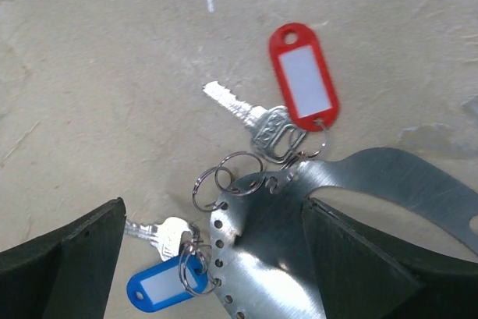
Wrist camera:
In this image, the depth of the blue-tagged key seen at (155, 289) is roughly 176 mm.
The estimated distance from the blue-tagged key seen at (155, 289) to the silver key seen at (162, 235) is 29 mm.
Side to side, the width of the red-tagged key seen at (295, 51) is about 21 mm.
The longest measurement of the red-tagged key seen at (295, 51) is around 49 mm.
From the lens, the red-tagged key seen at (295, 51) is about 151 mm away.
